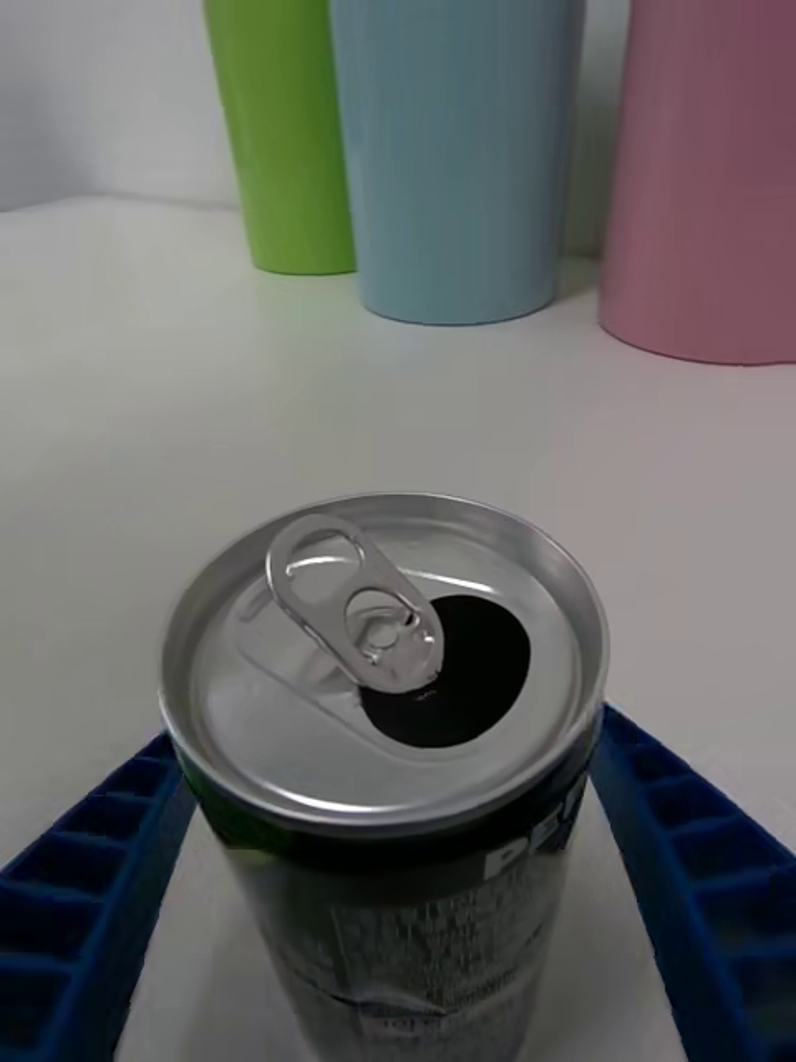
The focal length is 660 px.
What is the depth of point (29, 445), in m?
0.34
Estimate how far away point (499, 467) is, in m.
0.30
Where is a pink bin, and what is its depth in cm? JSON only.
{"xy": [703, 219], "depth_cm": 32.9}
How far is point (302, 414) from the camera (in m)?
0.35
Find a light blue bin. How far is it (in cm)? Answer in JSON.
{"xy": [456, 150], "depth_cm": 37.7}
